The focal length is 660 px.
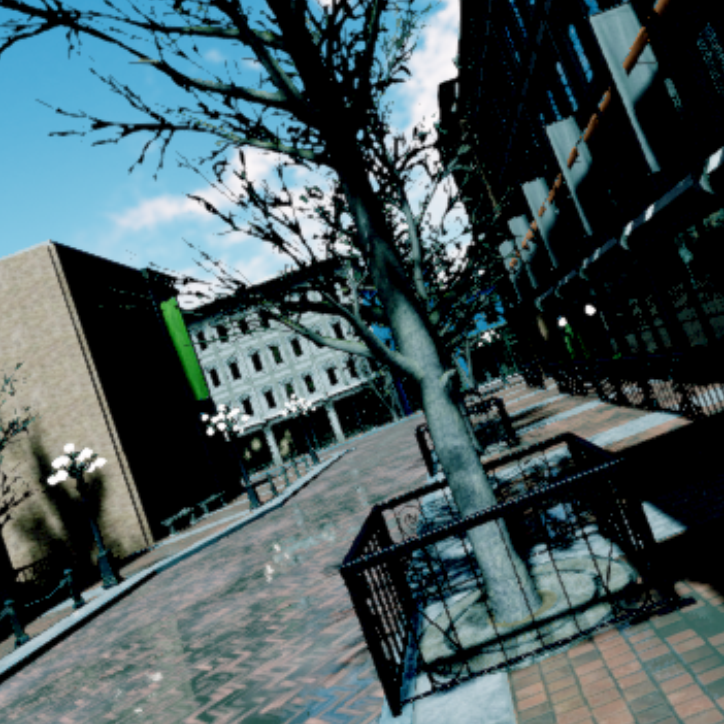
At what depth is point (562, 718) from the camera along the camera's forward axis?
3.68m

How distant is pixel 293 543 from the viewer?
45.7ft

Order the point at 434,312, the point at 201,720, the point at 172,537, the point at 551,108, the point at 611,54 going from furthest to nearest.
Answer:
the point at 172,537, the point at 551,108, the point at 611,54, the point at 201,720, the point at 434,312

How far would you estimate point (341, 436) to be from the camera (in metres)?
50.7

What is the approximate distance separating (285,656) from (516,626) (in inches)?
119

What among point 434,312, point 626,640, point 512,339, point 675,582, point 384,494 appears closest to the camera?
point 626,640

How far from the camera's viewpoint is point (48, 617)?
1664 centimetres

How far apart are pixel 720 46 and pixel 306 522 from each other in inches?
507

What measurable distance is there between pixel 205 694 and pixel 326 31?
254 inches

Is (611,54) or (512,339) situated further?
(512,339)

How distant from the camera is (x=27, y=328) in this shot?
25957 mm

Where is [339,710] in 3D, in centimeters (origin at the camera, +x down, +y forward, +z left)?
(267, 533, 14)

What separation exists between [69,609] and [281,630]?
1054cm

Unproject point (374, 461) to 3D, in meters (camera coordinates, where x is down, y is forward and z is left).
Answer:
(3.67, 25.27, -0.61)

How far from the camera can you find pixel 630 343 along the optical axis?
19.3 m

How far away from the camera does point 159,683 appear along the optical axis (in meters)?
8.07

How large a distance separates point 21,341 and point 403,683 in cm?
2475

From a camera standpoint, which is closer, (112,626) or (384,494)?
(112,626)

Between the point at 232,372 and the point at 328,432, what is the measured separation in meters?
8.73

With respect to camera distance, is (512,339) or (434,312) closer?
(434,312)

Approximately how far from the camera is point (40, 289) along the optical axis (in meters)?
25.9

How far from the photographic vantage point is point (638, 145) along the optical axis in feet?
43.4

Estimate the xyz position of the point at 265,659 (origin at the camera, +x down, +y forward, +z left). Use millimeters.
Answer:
(3109, 7351, 964)
